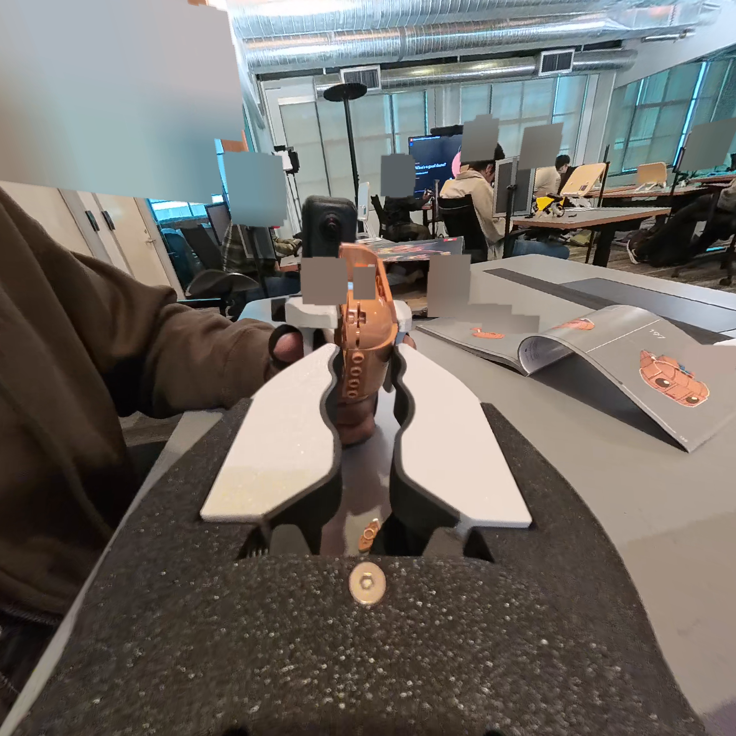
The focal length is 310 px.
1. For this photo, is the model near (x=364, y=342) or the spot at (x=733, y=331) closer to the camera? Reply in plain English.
Measured from the camera, the closer of the model near (x=364, y=342) and the spot at (x=733, y=331) is the model near (x=364, y=342).
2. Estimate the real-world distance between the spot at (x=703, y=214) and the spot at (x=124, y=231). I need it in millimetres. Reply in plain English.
The spot at (x=703, y=214) and the spot at (x=124, y=231) sit about 5347 millimetres from each other.
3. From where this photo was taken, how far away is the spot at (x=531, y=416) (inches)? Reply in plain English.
In this image, the depth of the spot at (x=531, y=416) is roughly 10.6 inches.
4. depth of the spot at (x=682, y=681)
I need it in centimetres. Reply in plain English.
The spot at (x=682, y=681) is at a depth of 12.4 centimetres.
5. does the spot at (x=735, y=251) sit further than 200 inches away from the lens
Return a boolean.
False
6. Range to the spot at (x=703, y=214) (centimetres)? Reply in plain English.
The spot at (x=703, y=214) is at a depth of 275.7 centimetres.
